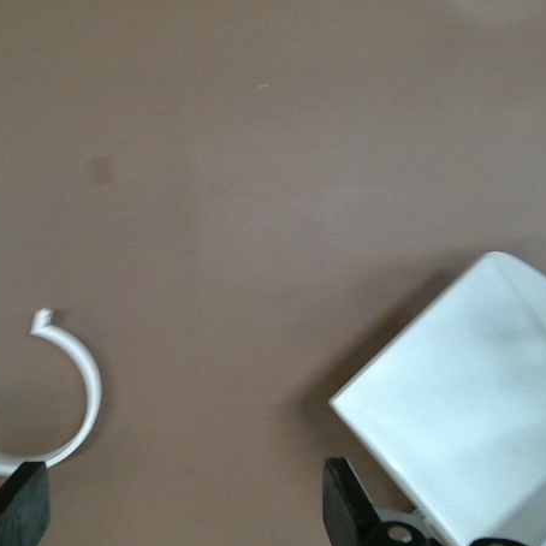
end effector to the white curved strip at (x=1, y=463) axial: 13.0 in
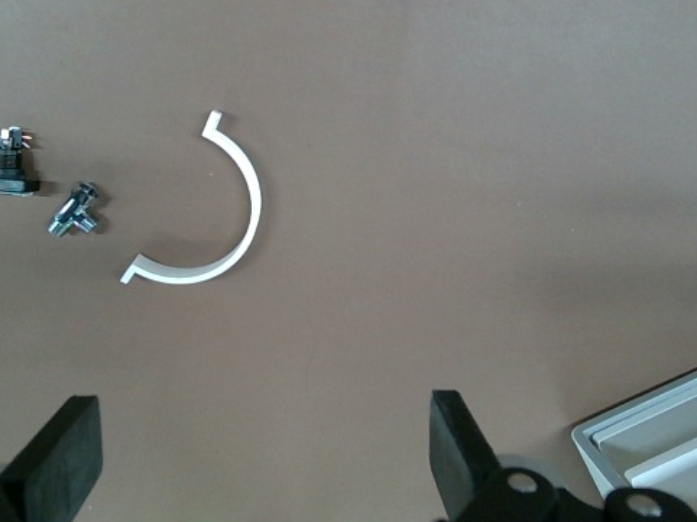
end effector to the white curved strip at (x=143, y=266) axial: 15.7 in
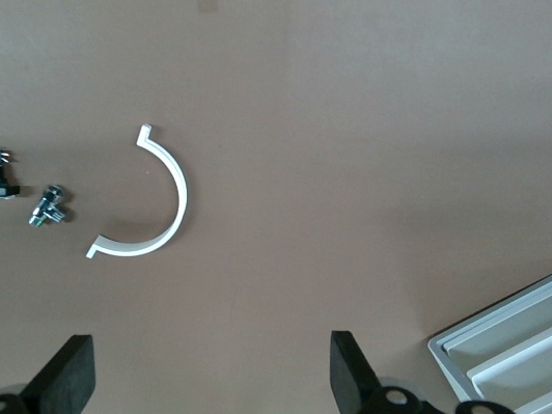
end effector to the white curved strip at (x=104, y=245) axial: 14.8 in
